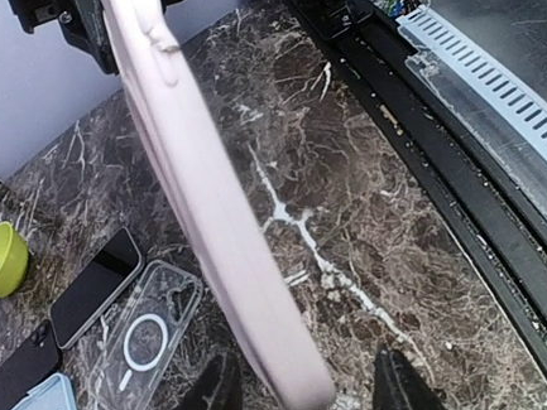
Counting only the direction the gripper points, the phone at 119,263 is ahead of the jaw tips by two hundred sixty-five millimetres.
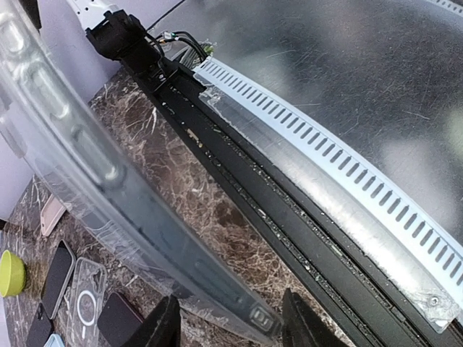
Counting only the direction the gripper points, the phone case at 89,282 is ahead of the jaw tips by one hundred fifty-six millimetres.
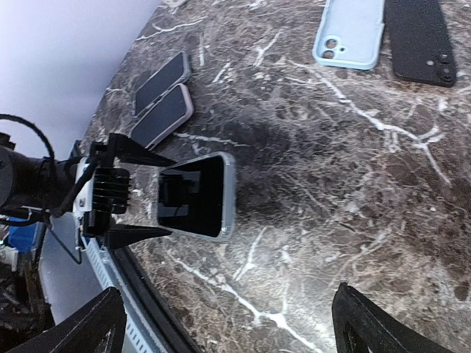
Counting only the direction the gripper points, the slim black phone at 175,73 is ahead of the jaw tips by three hundred eighty-one millimetres.
